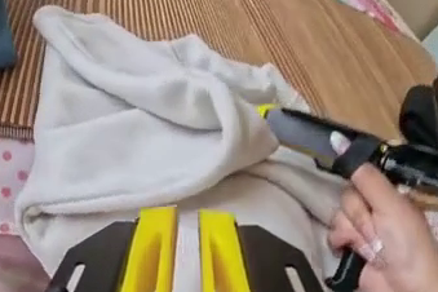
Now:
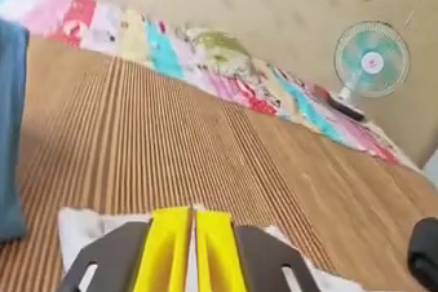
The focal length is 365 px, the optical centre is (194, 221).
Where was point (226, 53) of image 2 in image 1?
out of view
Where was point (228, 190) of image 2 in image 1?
[223, 30]
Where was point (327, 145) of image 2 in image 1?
[325, 0]
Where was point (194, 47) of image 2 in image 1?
out of view
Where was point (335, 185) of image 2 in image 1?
[332, 37]
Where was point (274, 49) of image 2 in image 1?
out of view
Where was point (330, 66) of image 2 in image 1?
out of view
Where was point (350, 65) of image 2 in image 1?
out of view
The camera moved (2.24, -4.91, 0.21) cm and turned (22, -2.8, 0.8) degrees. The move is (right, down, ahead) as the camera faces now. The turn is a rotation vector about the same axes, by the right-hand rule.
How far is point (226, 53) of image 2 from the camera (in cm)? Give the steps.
In image 1: out of view, so can't triangulate
Depth by eye ~ 184.7 cm
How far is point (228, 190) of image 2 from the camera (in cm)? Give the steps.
In image 1: (223, 30)
Lens distortion: too large to triangulate
Depth by eye ~ 83.2 cm
